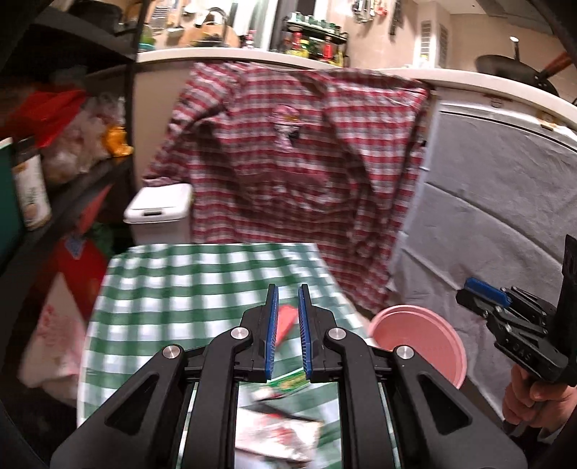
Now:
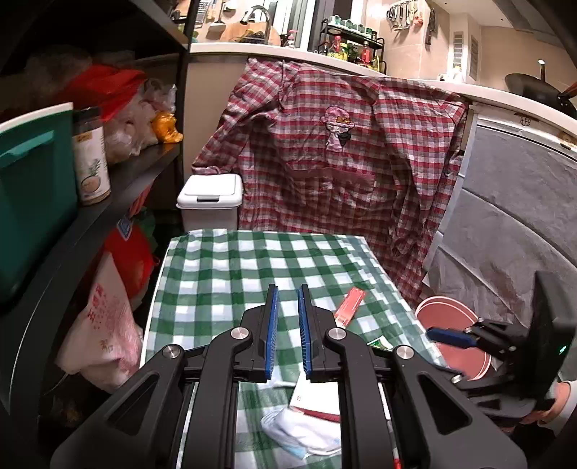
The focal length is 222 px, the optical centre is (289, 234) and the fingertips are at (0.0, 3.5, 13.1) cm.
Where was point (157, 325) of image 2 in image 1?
[96, 344]
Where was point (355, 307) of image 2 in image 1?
[287, 327]
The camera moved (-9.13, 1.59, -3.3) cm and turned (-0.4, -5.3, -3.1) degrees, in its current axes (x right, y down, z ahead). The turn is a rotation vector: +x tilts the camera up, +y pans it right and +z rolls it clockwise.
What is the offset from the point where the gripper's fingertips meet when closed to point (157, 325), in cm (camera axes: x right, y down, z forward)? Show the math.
Match in image 1: (96, 344)
Lens distortion: too large to triangulate
Depth by eye: about 27.0 cm
Right of the camera: about -19.7 cm
Down from the camera: about 13.6 cm
Offset = (right, down, depth) - fingertips = (-19.7, 13.6, 27.0) - (0.0, 3.5, 13.1) = (-19.7, 10.1, 13.9) cm
Is that point where the fingertips would close? no
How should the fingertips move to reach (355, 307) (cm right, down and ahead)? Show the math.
Match in image 1: (287, 327)
Lens distortion: too large to triangulate
Depth by eye: about 32.9 cm
Right of the camera: about 10.6 cm
Down from the camera: about 11.5 cm
Offset = (right, down, depth) - fingertips = (10.6, 11.5, 32.9) - (0.0, 3.5, 13.1) = (10.6, 8.0, 19.8) cm
Is that point where the fingertips would close? no
